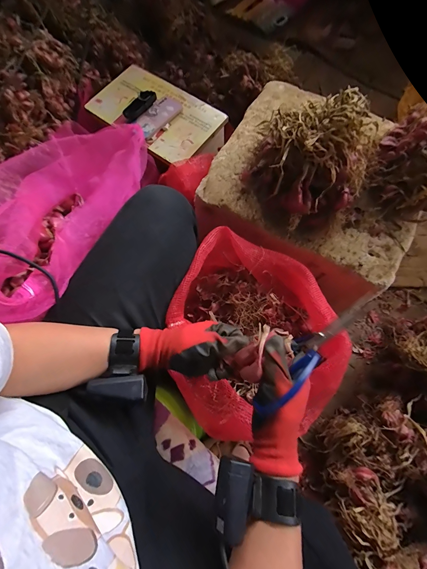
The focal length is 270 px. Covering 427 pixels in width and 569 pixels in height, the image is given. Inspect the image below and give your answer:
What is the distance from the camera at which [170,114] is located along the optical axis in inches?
31.40

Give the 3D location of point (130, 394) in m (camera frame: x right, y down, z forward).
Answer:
(-0.101, 0.133, 0.324)

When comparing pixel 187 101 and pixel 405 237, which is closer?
pixel 405 237

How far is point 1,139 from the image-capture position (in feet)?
2.61

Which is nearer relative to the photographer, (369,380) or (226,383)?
(226,383)

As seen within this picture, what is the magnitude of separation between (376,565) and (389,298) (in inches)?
24.46

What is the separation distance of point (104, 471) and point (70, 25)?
51.87 inches

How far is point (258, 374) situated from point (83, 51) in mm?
1185

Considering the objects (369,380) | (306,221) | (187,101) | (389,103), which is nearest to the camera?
(306,221)

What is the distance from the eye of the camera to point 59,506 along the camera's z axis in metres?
0.19

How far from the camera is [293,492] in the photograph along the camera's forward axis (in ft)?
0.91

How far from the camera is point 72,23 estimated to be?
0.92 m

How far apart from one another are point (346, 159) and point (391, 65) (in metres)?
1.14

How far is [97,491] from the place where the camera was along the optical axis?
0.825 ft

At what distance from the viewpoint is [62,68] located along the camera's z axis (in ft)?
2.69

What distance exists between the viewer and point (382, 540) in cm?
53.0

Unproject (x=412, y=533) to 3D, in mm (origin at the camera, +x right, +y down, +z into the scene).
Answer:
(436, 547, 585)

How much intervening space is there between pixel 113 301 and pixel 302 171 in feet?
1.26

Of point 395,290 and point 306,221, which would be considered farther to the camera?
point 395,290

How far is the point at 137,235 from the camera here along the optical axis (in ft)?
1.28

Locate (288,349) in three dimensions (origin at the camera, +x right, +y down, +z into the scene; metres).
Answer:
(0.097, 0.085, 0.346)

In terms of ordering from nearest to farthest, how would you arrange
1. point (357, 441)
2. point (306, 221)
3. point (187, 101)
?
point (306, 221) < point (357, 441) < point (187, 101)

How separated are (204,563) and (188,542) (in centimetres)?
2.9
